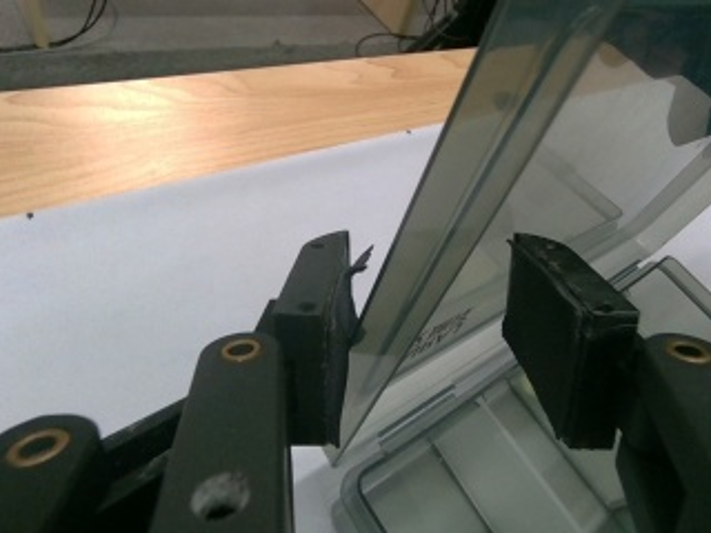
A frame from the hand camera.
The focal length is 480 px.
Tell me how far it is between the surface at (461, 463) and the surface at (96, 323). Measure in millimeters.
Somewhere around 141 mm.
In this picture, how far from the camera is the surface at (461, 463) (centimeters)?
I'd say 17.4 cm.
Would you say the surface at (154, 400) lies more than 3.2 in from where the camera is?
Yes.
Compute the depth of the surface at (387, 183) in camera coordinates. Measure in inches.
About 10.3 in from the camera.
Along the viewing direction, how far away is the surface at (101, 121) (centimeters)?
About 26.0 cm from the camera.
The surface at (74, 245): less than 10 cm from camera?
No.
